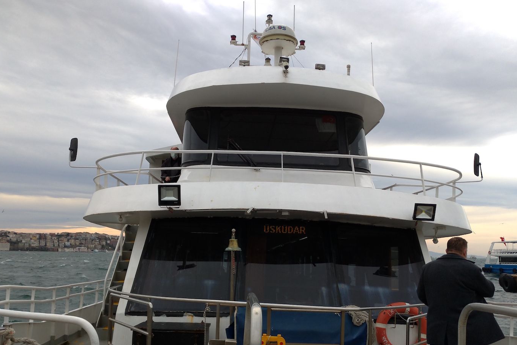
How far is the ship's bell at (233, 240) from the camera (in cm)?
574.6
